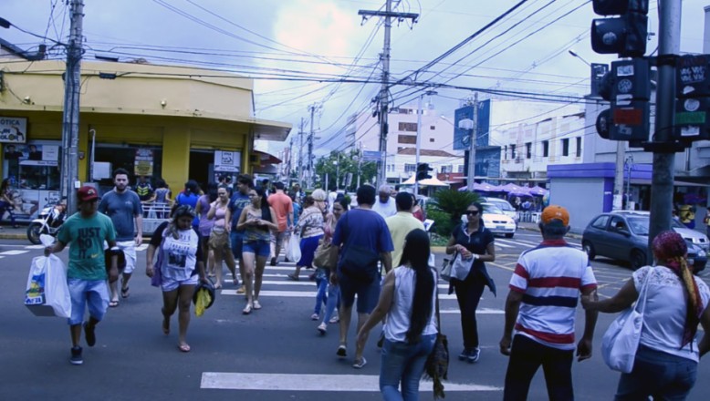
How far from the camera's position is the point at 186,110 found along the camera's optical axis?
24578 millimetres

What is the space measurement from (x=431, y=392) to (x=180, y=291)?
2864 millimetres

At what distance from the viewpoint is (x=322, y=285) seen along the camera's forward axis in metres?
9.03

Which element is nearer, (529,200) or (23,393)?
(23,393)

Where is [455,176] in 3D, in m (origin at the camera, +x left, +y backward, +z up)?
(-9.95, -68.25, 2.39)

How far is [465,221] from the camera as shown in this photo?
7.75 metres

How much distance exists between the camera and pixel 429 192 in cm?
5512

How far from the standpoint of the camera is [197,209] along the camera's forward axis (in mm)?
11758

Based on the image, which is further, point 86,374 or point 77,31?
point 77,31

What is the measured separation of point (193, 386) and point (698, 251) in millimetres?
14325

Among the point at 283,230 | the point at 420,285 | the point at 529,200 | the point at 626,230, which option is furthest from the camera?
the point at 529,200

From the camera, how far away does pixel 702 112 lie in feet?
19.2

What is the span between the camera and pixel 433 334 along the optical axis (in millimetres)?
4848

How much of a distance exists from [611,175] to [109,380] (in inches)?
1198

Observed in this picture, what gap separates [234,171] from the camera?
1057 inches

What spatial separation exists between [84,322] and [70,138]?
43.8 feet

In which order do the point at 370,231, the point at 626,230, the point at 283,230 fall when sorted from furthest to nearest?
1. the point at 626,230
2. the point at 283,230
3. the point at 370,231

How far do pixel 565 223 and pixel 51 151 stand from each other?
22610mm

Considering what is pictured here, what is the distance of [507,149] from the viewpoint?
59.8 metres

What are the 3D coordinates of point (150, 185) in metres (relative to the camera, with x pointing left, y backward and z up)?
(7.10, -23.98, 0.52)

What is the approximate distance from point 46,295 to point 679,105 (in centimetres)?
595

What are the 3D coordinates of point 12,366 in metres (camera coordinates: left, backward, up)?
(3.29, -6.63, -1.60)

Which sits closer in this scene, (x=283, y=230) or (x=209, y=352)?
(x=209, y=352)
